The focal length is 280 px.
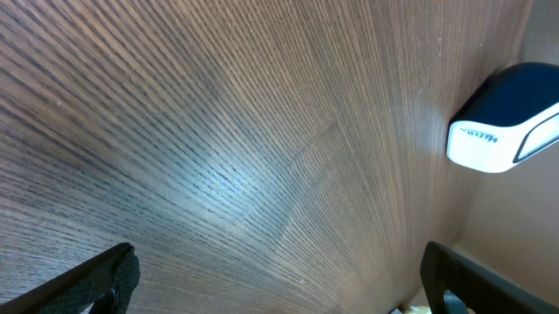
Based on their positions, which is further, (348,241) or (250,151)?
(348,241)

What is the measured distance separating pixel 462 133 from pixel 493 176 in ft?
1.177

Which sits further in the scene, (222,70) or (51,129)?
(222,70)

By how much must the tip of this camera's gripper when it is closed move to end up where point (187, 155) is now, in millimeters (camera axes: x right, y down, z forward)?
(-38, -35, 25)

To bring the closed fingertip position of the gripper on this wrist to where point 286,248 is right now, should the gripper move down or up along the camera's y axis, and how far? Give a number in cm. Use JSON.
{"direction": "down", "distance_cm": 3.4}

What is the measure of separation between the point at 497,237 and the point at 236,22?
34.99 inches

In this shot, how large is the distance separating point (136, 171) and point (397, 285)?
0.615 meters

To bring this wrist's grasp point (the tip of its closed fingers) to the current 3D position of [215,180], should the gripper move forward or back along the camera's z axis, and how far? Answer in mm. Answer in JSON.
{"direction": "forward", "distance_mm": 41}

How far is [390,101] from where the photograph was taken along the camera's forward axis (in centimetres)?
20.6

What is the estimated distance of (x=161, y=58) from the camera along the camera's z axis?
9.6cm

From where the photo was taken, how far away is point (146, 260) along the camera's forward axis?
0.436ft

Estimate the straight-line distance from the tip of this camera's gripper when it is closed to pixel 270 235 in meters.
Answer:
0.096

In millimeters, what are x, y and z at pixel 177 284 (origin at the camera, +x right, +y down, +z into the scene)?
(-56, 70, 154)

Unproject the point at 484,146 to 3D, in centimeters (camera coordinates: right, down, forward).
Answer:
(21.4, -1.1, 29.4)

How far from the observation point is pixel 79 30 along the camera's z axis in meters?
0.079

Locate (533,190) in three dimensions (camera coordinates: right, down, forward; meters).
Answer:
(0.467, 0.061, 0.516)

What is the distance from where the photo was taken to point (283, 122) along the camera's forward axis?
0.147 m

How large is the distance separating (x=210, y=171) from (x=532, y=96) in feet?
1.037

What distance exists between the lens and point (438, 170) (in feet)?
1.217

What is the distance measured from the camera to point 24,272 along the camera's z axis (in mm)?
100

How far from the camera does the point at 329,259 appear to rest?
0.276 m

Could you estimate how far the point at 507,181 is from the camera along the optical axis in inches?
21.60

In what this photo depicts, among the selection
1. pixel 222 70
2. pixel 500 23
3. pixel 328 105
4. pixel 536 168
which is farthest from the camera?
pixel 536 168

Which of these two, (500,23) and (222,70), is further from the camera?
(500,23)

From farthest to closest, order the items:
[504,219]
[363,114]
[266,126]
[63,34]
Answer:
[504,219] > [363,114] > [266,126] > [63,34]

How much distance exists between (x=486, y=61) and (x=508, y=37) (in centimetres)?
4.3

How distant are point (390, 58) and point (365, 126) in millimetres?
48
